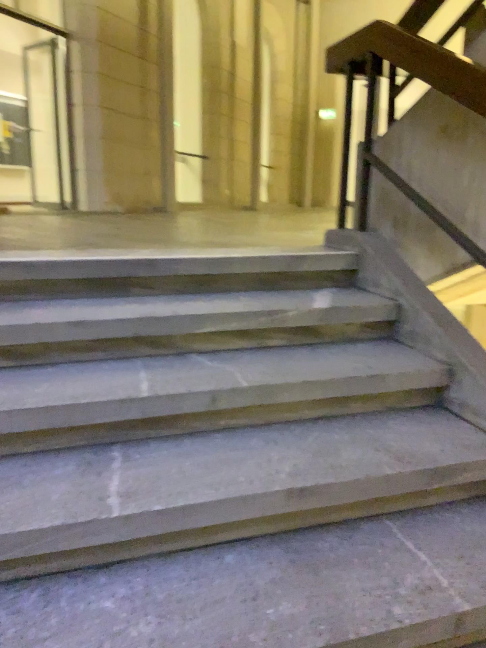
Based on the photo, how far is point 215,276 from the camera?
2191 mm

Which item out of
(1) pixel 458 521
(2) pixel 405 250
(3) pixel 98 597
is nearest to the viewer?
(3) pixel 98 597

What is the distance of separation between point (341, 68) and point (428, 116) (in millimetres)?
507

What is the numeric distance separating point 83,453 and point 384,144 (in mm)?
1778

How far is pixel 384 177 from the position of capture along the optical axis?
2.22 m

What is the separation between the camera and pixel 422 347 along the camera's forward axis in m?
1.93

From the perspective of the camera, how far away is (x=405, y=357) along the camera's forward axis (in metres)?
1.90

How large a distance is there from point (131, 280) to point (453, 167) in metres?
1.31

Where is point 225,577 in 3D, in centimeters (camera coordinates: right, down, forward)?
(-4, 59, 124)

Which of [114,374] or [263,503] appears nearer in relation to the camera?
[263,503]

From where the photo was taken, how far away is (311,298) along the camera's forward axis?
2066 mm

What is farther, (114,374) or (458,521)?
(114,374)

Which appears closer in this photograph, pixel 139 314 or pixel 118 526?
pixel 118 526

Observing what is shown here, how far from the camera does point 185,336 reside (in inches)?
74.3

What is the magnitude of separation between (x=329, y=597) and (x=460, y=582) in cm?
31

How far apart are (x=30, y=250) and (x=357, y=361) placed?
1321mm

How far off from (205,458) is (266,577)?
35 centimetres

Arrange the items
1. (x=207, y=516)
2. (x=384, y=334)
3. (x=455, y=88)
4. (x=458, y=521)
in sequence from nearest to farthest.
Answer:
1. (x=207, y=516)
2. (x=458, y=521)
3. (x=455, y=88)
4. (x=384, y=334)

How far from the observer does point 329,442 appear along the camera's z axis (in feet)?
5.15

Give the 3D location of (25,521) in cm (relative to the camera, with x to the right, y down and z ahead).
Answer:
(-47, 45, 119)

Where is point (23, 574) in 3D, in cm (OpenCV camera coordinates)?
(-49, 58, 122)

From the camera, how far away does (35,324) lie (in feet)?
5.63

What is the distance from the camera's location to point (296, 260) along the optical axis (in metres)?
2.28
